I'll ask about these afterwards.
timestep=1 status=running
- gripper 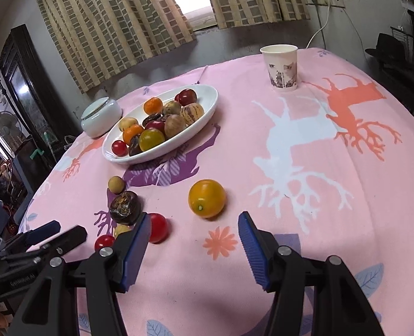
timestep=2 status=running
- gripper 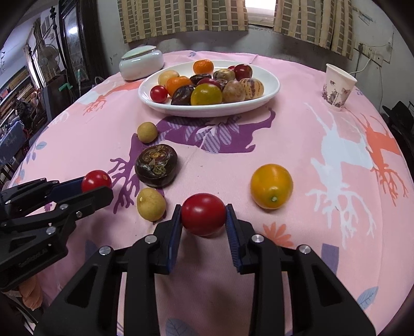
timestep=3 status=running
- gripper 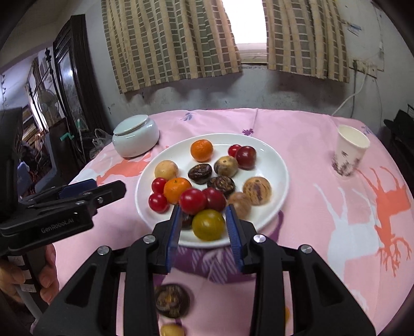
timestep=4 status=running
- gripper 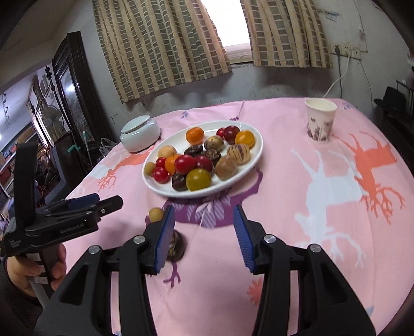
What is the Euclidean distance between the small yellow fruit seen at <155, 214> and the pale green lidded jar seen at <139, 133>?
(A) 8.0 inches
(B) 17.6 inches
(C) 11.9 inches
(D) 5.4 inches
C
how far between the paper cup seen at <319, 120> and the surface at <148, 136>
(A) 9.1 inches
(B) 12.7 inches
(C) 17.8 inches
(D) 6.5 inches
C
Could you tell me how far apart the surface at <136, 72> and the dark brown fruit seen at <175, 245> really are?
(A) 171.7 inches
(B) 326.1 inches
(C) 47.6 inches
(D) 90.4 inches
C
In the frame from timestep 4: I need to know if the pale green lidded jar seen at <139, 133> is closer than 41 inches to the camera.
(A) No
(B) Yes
B
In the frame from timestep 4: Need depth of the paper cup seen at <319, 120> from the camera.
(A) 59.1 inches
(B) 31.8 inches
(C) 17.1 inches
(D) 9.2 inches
D
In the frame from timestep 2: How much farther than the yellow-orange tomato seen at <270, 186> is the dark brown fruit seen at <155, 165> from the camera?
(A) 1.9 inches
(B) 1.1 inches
B
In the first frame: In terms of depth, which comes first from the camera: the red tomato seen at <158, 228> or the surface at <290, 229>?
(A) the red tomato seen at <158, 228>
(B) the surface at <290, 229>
B
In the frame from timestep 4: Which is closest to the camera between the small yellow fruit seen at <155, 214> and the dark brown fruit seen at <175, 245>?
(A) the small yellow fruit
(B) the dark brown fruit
B
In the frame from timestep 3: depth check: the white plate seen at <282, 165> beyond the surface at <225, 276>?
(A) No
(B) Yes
B
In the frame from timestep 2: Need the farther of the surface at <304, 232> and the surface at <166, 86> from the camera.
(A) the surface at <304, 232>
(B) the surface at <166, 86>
B
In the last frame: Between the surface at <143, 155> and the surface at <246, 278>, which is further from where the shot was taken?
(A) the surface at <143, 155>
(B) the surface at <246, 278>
A
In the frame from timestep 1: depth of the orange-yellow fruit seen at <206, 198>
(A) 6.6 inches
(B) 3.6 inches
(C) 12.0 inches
A
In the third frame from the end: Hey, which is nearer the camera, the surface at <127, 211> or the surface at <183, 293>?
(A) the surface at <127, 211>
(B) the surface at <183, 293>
B
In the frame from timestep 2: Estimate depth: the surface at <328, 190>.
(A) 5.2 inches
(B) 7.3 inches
A
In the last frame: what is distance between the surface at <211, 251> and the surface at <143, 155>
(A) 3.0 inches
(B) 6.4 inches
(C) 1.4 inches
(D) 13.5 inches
D
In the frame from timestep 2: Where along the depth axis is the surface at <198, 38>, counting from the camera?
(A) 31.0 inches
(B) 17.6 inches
A
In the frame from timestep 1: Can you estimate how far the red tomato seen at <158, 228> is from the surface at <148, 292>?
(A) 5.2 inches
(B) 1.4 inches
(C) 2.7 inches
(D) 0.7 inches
C
